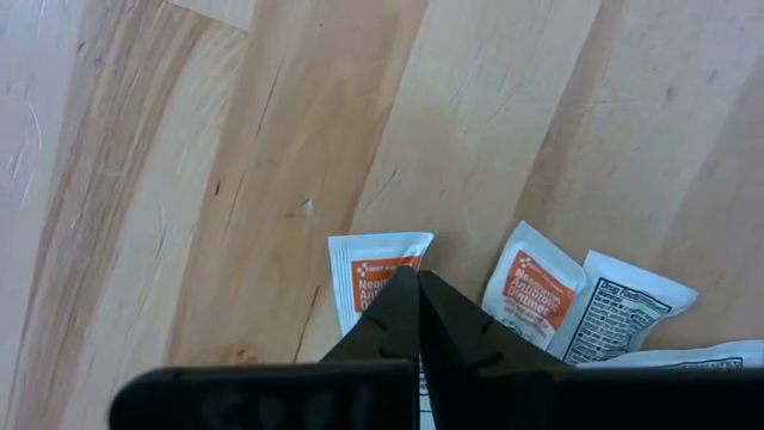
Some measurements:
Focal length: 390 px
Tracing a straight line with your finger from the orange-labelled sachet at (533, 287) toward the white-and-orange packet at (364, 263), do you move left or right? Left.
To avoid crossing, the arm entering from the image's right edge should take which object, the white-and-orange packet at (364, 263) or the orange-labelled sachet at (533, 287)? The orange-labelled sachet.
